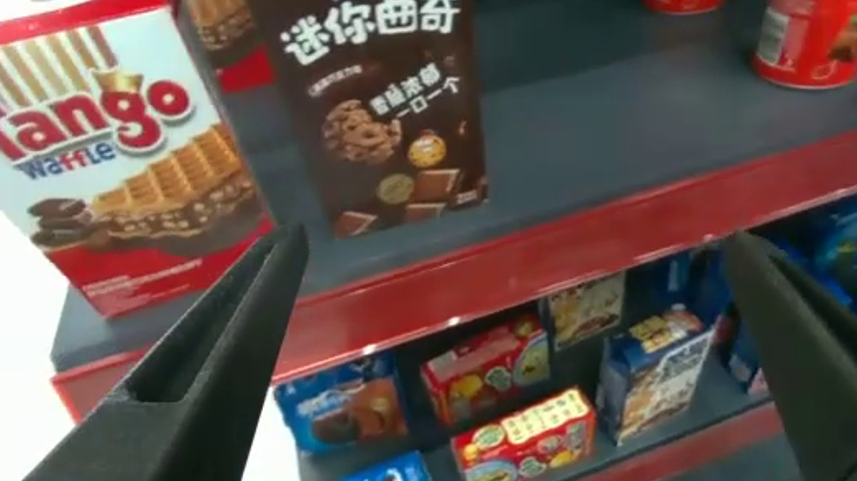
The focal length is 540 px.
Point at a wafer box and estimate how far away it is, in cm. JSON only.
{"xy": [104, 138], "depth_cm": 20.7}
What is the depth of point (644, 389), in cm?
57.9
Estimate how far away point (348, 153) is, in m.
0.254
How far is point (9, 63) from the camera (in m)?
0.179
